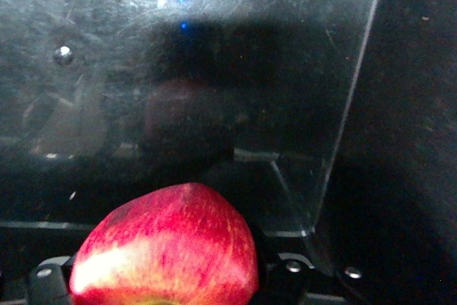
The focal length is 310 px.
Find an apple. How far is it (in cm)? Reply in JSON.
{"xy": [175, 246], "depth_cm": 9.5}
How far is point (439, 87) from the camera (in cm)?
11.3
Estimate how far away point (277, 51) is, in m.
0.153
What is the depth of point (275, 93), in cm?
16.2
